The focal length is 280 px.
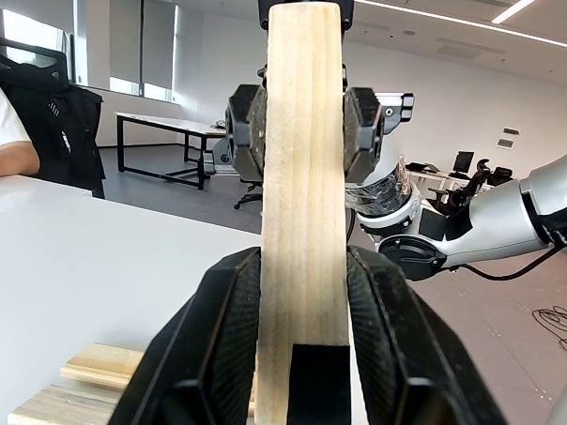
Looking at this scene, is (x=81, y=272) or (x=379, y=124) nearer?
(x=379, y=124)

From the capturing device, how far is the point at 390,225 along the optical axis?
11.78 inches

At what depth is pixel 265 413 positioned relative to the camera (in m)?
0.085

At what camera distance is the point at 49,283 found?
1.273 feet

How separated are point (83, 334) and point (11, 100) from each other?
1125 millimetres

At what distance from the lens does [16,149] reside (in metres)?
0.810

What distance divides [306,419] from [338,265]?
4.7 centimetres

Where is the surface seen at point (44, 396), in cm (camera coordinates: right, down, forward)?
(-19.8, 15.2, 22.9)

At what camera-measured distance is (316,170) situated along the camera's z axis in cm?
10.5

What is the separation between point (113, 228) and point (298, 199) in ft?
1.939

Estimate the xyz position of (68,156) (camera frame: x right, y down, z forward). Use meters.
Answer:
(-0.782, -0.202, 1.091)

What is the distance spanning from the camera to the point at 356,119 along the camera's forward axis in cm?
9.6

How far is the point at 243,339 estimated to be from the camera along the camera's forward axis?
6.9 cm

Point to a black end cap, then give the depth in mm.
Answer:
[319,386], 82 mm

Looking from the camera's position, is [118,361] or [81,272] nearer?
[118,361]

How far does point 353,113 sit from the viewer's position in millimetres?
100

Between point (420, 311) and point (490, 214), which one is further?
point (490, 214)

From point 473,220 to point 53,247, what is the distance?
1.985ft
